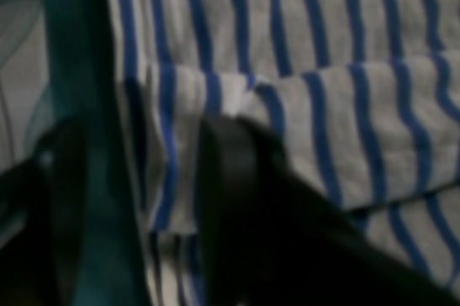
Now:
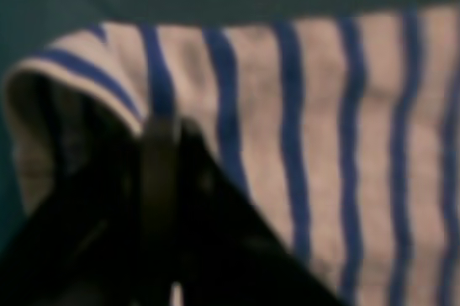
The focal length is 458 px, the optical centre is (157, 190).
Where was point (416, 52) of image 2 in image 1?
out of view
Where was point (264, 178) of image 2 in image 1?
out of view
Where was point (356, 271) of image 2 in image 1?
out of view
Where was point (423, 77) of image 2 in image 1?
out of view
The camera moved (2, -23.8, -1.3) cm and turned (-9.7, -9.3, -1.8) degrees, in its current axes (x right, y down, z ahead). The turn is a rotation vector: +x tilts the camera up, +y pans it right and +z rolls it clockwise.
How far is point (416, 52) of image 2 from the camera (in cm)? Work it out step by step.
In image 1: out of view, so can't triangulate
Estimated depth: about 14.8 cm
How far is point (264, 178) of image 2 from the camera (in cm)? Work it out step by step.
In image 1: out of view, so can't triangulate
Estimated depth: about 14.9 cm
